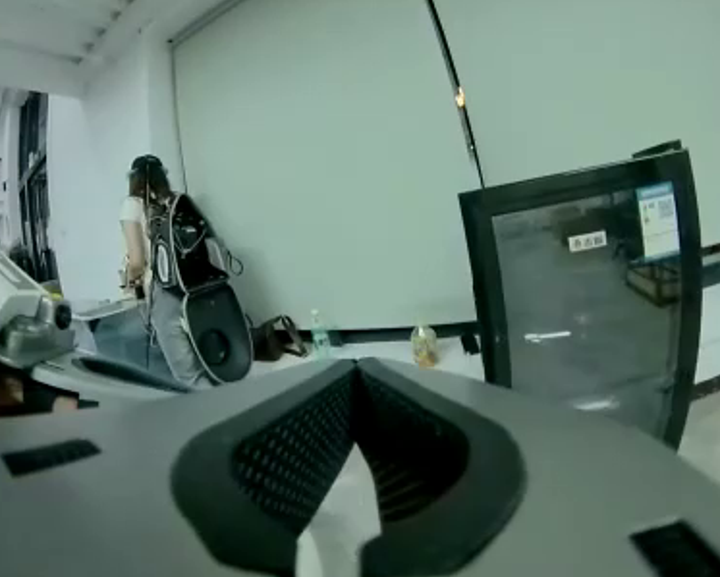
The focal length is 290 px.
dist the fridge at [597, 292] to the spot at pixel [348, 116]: 1.215 metres.
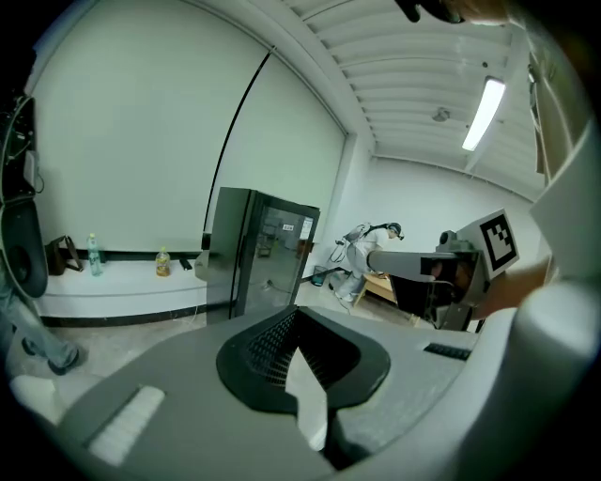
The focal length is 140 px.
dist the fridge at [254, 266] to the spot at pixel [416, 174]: 3.298 metres.
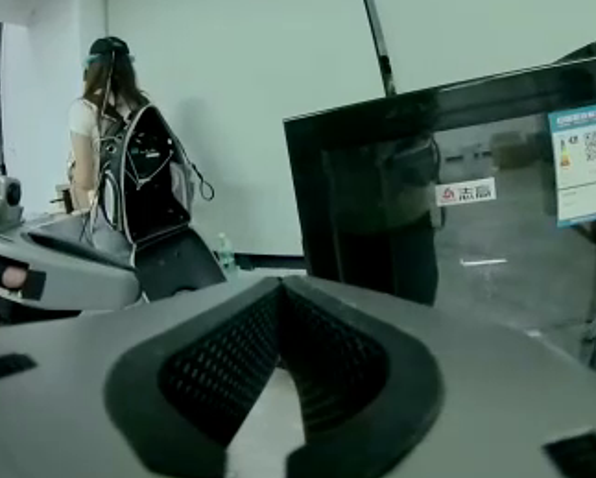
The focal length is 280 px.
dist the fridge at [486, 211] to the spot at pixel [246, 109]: 1.141 metres.
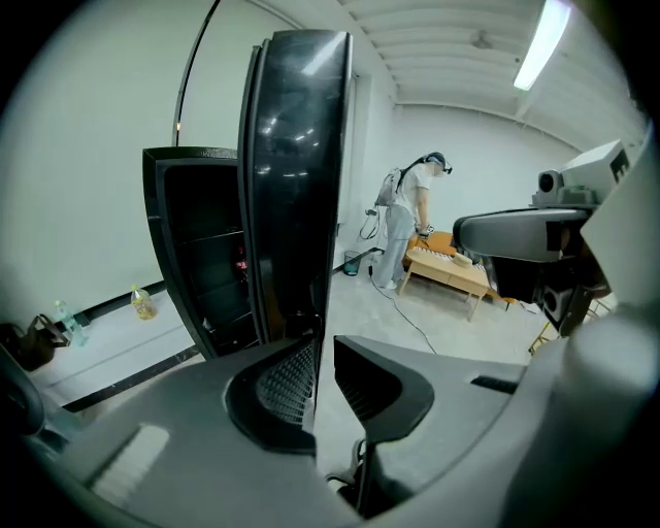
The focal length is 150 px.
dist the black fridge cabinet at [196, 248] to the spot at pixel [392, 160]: 2.851 metres.
